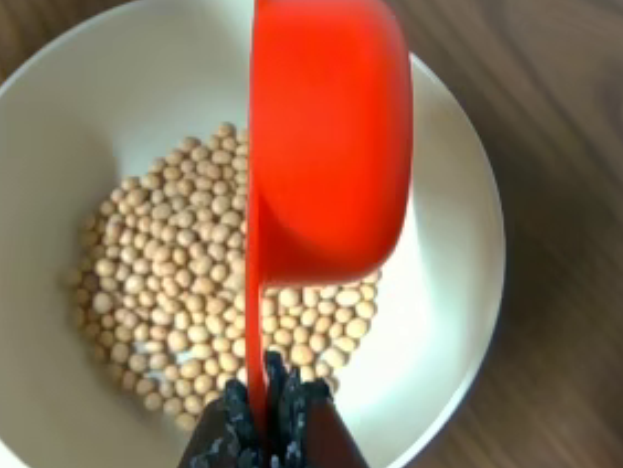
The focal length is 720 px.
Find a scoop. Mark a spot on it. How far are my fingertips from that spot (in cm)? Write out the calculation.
Where the fingertips would meet: pixel (245, 460), depth ≈ 9.5 cm
Scoop: pixel (330, 65), depth ≈ 10.6 cm
Forward = object depth − fingertip depth = 10.6 − 9.5 = 1.1 cm
Right of the fingertips ≈ 1.2 cm
Down from the fingertips ≈ -5.4 cm
Distance = √(forward² + right² + down²) = √(1.1² + 1.2² + (-5.4)²) = 5.6 cm
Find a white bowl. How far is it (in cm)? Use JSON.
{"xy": [138, 80], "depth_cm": 26.2}
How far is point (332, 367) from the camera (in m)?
0.25
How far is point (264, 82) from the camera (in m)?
0.11
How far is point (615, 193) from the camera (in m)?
0.31
